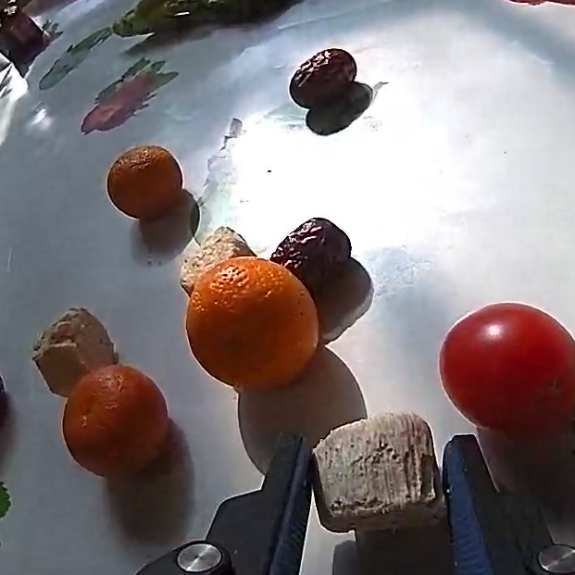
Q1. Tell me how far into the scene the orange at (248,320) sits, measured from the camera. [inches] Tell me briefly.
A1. The orange at (248,320) appears at a camera distance of 5.4 in.

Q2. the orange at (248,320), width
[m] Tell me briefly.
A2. The orange at (248,320) is approximately 0.035 m in width.

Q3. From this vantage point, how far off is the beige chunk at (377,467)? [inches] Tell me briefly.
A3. From where the picture was taken, the beige chunk at (377,467) is about 4.3 in away.

